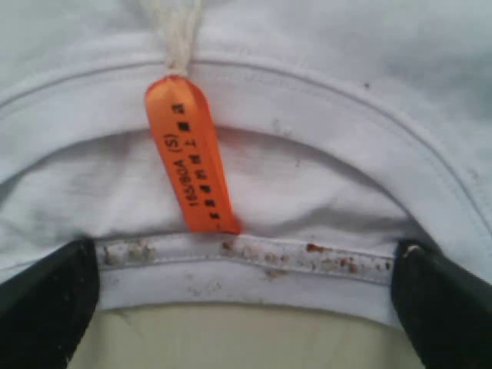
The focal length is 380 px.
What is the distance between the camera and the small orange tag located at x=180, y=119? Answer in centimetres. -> Its depth is about 8.6 cm.
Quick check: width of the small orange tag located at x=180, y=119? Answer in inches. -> Approximately 0.5 in.
